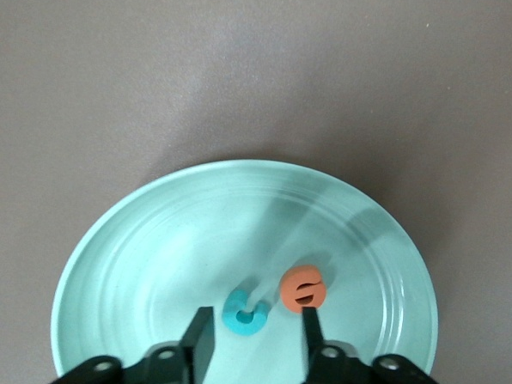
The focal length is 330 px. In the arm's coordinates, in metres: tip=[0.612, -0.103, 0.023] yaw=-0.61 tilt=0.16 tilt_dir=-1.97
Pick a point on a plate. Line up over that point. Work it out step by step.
Plate: at (172, 246)
Going straight down, the gripper lands at: (257, 303)
Gap right in the image ≈ -0.043 m
Gap up in the image ≈ 0.034 m
Image right, in the arm's axes = (cos(yaw), sin(yaw)) = (cos(-0.61), sin(-0.61)) = (0.820, -0.573)
Image up, in the arm's axes = (-sin(yaw), cos(yaw)) = (0.573, 0.820)
Move = gap right × image right + gap up × image up = -0.043 × (0.820, -0.573) + 0.034 × (0.573, 0.820) = (-0.016, 0.053) m
New position = tip + move = (0.612, -0.103) + (-0.016, 0.053) = (0.596, -0.050) m
Length of the move = √((-0.016)² + 0.053²) = 0.055 m
Lined up to begin with (within 0.02 m)? 0.055 ≥ 0.02, so no
